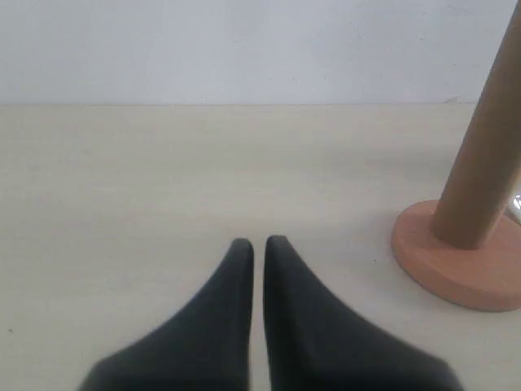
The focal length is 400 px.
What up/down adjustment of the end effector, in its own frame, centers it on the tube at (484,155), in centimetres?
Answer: 2.1 centimetres down.
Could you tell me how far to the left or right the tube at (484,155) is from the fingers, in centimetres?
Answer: 17.1 centimetres right.
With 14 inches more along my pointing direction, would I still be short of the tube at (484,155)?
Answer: No.
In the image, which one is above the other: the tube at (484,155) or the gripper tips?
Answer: The tube at (484,155).
